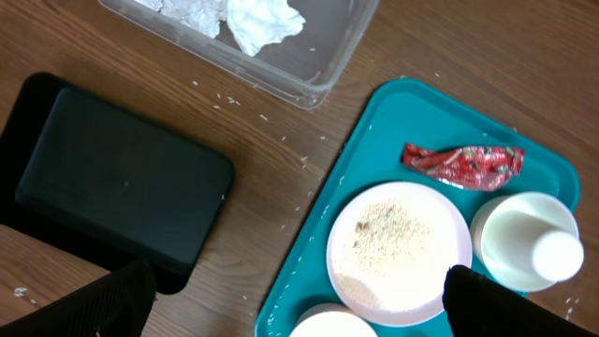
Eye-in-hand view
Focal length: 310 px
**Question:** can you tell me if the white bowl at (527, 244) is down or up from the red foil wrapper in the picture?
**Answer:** Down

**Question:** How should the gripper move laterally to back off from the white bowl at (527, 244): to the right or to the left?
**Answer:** Left

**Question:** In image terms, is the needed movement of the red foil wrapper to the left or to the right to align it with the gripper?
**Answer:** Left

